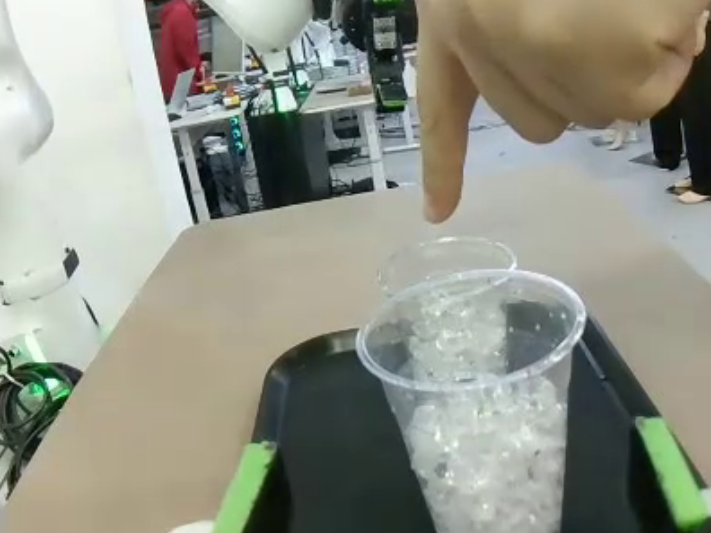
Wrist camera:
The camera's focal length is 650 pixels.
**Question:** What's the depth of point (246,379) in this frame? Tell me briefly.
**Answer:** Maybe 519 millimetres.

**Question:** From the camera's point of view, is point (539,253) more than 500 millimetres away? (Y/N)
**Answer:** Y.

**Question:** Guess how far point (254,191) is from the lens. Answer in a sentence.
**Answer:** Its depth is about 3517 millimetres.

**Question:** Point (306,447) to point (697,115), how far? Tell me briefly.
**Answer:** Straight line: 3183 millimetres.

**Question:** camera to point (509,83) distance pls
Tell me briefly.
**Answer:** Roughly 183 millimetres from the viewpoint.

